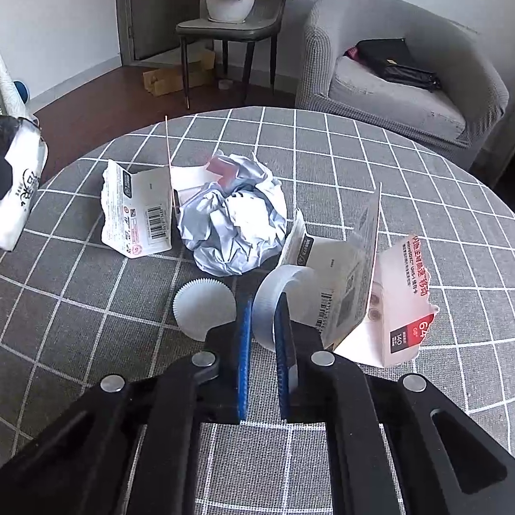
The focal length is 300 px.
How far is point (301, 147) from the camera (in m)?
0.250
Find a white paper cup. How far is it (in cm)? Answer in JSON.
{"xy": [283, 290], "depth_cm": 11.8}
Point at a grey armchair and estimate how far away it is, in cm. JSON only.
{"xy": [392, 103], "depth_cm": 81.2}
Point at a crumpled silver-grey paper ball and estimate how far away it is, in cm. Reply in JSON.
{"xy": [234, 222], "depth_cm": 13.0}
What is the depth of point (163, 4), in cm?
187.1
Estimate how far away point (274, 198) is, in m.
0.138
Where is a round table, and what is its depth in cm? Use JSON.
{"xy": [69, 333], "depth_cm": 12.4}
